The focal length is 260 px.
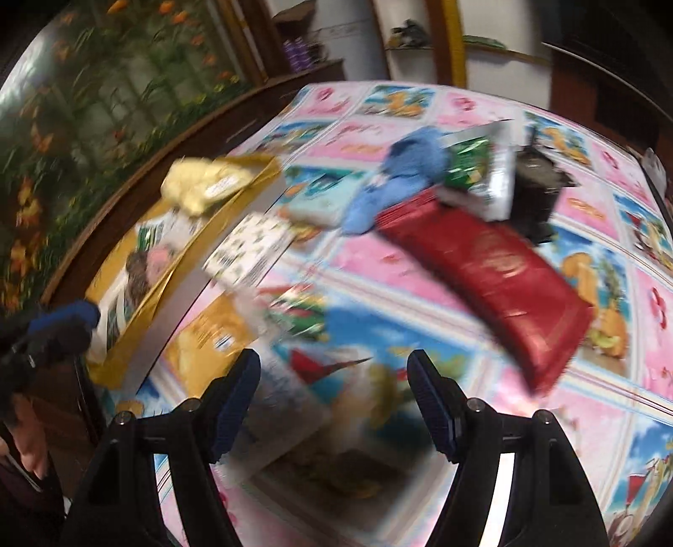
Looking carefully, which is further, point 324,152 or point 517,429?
point 324,152

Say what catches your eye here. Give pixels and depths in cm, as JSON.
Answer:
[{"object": "red pouch", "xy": [500, 269], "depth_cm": 13.7}]

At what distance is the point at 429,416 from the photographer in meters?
0.084

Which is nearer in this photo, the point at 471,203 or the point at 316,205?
the point at 471,203

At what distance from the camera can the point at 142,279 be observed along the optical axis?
20.0 cm

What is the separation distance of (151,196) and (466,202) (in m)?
1.086

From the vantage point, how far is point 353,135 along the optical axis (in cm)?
32.9

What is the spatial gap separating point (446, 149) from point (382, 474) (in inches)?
9.22

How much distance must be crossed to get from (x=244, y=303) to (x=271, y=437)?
9.2cm

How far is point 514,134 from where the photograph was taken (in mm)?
261

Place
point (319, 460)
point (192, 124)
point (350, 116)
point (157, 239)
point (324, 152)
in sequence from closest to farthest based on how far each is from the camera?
point (319, 460) → point (157, 239) → point (324, 152) → point (350, 116) → point (192, 124)

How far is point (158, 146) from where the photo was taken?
0.773 m

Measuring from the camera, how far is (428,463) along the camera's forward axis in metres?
0.108

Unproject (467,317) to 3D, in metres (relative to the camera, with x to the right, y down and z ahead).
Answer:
(0.087, 0.021, 0.150)

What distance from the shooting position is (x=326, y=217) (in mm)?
213

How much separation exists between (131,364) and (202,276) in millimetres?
103

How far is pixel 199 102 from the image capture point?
33.50 inches

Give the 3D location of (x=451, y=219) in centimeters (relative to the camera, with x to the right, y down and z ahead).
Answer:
(8.6, -4.8, 17.0)
